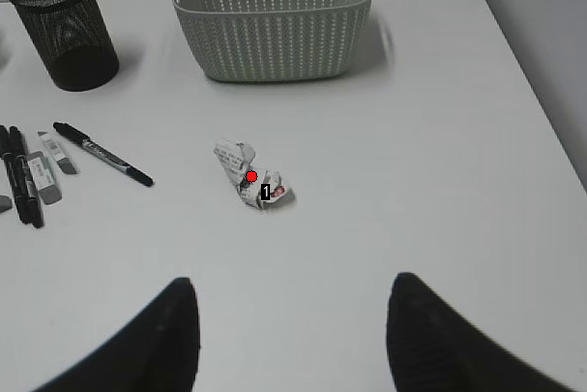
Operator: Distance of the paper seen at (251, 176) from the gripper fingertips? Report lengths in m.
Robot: 0.309 metres
